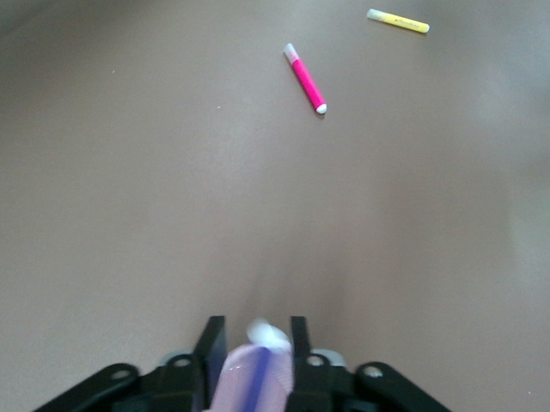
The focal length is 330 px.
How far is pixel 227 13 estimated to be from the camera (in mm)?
513

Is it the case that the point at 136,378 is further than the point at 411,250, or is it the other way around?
the point at 411,250

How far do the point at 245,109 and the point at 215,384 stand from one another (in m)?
0.346

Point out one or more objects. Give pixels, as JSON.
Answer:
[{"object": "holder", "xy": [232, 383]}]

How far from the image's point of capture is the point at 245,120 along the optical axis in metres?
0.413

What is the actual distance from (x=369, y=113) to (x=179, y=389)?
1.420 feet

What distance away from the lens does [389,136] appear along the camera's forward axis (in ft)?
1.449

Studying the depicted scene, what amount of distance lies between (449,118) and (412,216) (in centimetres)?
19.0

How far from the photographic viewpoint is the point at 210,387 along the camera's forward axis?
0.424 feet

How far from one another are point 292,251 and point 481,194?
0.266m

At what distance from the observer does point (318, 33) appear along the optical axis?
52.7 centimetres

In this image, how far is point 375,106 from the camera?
465 millimetres

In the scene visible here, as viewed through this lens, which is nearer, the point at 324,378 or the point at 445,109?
the point at 324,378

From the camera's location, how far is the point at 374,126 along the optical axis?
445mm

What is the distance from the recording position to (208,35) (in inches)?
18.87

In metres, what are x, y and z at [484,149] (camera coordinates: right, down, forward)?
(0.288, -0.084, 0.460)

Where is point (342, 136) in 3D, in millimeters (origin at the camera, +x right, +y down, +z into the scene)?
(83, -95, 427)

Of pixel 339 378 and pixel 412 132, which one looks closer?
pixel 339 378
